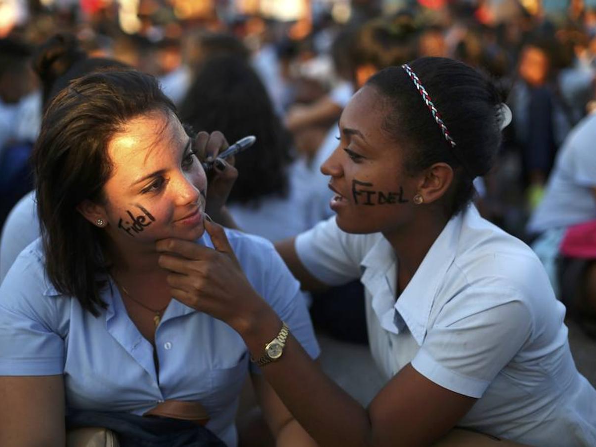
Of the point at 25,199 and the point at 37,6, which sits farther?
the point at 37,6

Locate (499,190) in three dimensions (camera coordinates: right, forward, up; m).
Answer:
(1.84, 6.75, 0.30)

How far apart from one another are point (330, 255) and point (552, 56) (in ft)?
15.6

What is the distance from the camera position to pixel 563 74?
22.4ft

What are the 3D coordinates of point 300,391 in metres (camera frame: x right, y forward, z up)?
(0.01, 1.87, -0.43)

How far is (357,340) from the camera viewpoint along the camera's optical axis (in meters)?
3.60

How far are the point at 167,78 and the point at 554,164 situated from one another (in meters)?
4.36

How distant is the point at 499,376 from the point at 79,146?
4.12ft

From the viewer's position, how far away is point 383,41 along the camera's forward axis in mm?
4372

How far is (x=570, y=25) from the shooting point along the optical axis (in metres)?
8.20

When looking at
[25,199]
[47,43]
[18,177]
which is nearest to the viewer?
[25,199]

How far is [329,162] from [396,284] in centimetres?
44

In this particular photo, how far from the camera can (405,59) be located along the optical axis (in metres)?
4.14

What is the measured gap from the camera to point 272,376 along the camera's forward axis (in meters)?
1.86

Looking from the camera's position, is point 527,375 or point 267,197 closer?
point 527,375

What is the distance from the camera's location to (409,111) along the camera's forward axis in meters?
2.01

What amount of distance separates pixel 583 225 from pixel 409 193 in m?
1.96

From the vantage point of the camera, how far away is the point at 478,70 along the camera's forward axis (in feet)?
6.98

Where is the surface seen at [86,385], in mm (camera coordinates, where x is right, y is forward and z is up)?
(-559, 1936, -429)

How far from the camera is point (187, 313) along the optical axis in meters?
2.01

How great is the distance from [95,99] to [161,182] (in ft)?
0.86

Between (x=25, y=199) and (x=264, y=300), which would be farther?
(x=25, y=199)

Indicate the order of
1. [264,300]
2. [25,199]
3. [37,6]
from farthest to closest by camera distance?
[37,6] > [25,199] > [264,300]
